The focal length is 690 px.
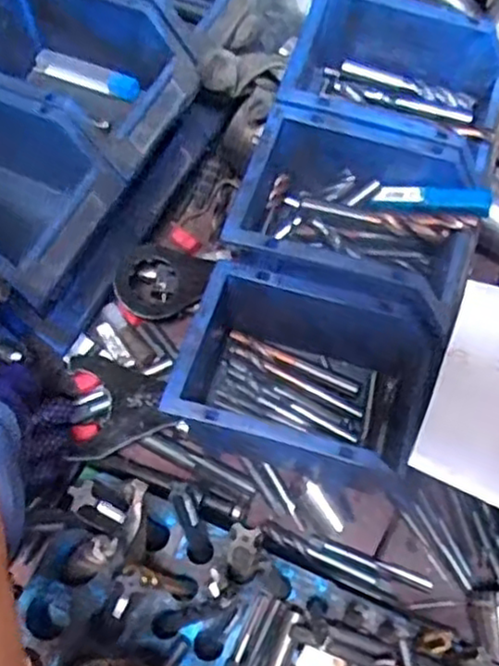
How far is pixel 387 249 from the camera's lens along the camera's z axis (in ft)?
1.521

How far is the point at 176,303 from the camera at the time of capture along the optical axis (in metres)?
0.493

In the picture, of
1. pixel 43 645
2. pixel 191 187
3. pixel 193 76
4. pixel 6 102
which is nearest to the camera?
pixel 43 645

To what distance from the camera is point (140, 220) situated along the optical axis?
0.510 metres

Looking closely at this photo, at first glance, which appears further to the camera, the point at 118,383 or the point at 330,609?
the point at 118,383

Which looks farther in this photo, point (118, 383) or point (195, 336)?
point (118, 383)

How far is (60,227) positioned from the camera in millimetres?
435

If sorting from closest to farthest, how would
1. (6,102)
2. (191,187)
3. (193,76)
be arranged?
(6,102), (193,76), (191,187)

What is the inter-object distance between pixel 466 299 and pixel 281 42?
270mm

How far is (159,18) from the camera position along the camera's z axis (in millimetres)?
475

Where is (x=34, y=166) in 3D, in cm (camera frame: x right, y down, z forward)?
(-14.9, -11.5, 47.9)

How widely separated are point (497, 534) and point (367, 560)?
0.281 ft

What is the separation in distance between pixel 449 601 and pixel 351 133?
295 millimetres

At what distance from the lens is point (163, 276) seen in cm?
50.3

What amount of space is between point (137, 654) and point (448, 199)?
32.6cm

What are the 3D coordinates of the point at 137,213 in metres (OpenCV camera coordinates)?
(-0.083, -0.087, 0.511)

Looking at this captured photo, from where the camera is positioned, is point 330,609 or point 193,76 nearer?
point 330,609

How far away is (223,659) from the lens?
0.363 m

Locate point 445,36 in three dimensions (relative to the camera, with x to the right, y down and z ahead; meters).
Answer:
(0.130, -0.196, 0.485)

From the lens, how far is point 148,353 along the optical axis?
1.618 ft

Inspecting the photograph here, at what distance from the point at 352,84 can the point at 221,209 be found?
132mm

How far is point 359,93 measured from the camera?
507 mm

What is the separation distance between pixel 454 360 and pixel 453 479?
0.071 m
